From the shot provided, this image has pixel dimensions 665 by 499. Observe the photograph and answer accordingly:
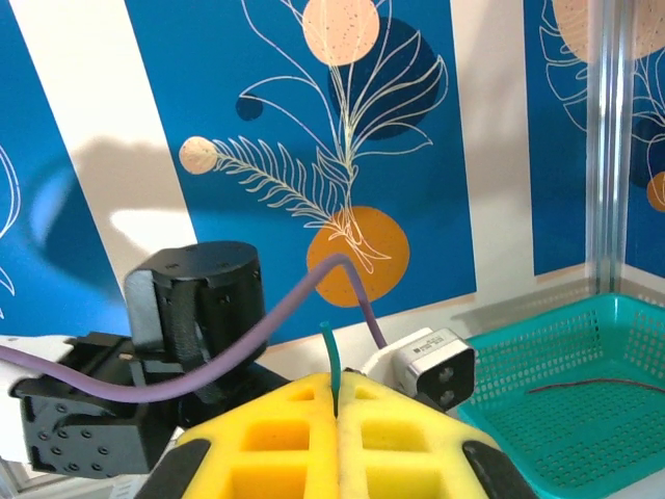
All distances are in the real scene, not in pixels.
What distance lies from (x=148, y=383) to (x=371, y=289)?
1.515 ft

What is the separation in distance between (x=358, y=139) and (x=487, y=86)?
0.678 feet

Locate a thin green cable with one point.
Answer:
[333,357]

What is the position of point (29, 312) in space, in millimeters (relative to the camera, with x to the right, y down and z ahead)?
(-420, 88, 565)

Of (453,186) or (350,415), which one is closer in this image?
(350,415)

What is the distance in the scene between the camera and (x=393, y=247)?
636mm

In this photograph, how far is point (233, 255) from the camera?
0.22m

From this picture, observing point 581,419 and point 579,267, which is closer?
point 581,419

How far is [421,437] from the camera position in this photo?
2.73 inches

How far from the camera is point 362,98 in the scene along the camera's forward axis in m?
0.57

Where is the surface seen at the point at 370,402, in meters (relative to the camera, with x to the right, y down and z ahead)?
(0.007, 0.029, 0.076)

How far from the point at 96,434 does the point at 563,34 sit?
28.54 inches

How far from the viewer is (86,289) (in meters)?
0.57

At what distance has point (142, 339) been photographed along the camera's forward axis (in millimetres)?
212

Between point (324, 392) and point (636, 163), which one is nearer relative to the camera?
point (324, 392)

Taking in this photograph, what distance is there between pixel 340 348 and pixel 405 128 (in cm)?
35.9

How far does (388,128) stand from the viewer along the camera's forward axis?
58.4 cm

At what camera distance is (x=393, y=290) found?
65.7 centimetres
